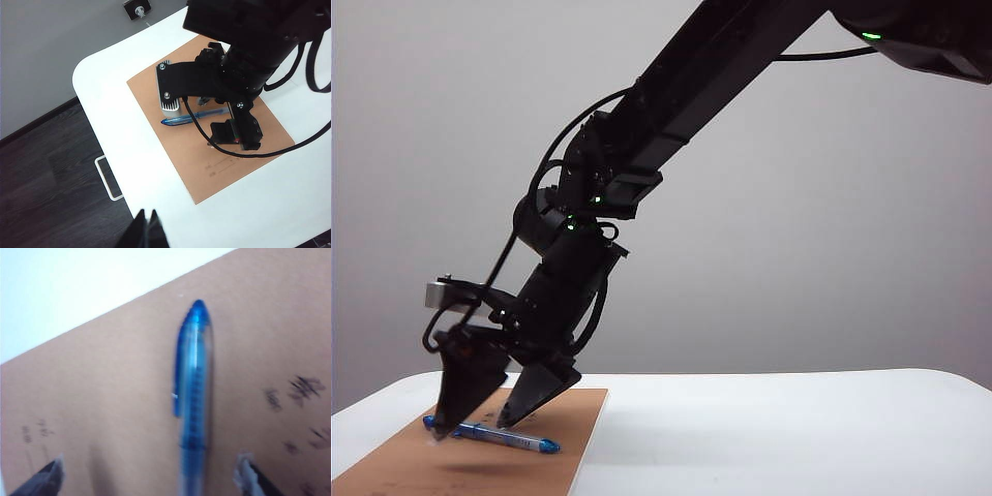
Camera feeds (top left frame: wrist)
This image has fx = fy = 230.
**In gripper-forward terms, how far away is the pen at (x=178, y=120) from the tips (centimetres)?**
28.9

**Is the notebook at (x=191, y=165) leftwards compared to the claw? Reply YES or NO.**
NO

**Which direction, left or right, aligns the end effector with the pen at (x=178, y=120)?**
right

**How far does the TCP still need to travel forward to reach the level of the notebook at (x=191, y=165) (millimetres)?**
244

